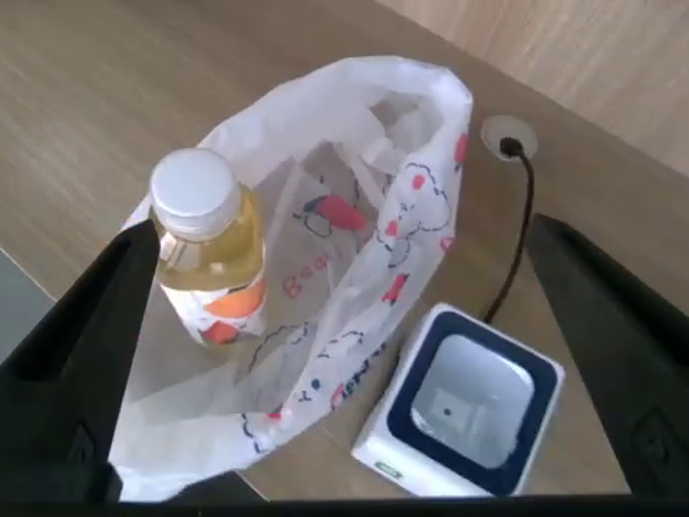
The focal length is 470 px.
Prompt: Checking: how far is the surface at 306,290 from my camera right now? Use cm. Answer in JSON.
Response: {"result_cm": 36.2}

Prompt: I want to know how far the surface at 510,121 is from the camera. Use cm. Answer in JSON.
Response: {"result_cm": 48.2}

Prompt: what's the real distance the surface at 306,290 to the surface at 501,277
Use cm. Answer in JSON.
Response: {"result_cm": 16.6}

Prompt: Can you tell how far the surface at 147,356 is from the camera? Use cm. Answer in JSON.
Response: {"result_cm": 30.9}

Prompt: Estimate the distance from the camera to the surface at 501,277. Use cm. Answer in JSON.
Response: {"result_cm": 40.2}

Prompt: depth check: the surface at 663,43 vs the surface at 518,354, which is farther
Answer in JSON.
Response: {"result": "surface at 663,43"}

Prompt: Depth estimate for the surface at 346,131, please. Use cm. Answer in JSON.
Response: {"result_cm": 35.6}

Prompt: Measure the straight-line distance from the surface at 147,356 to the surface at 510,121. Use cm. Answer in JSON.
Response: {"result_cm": 40.4}

